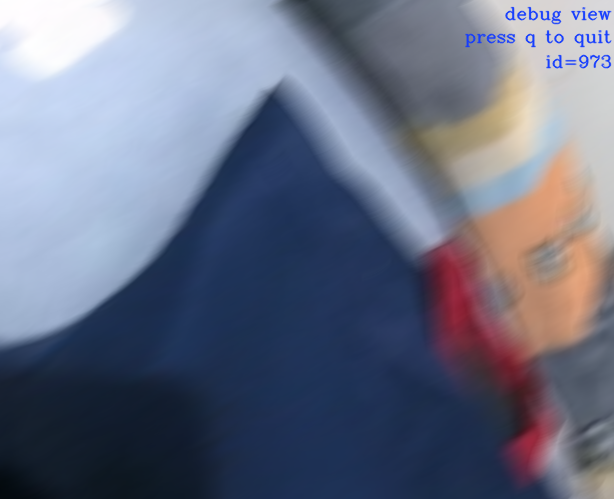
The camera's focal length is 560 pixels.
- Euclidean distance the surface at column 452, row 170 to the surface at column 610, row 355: 11 inches.
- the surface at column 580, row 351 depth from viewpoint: 21 inches.
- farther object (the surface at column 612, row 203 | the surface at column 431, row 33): The surface at column 612, row 203.
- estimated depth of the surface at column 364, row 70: 17 inches.
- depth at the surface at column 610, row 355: 21 inches.
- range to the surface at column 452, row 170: 18 inches.
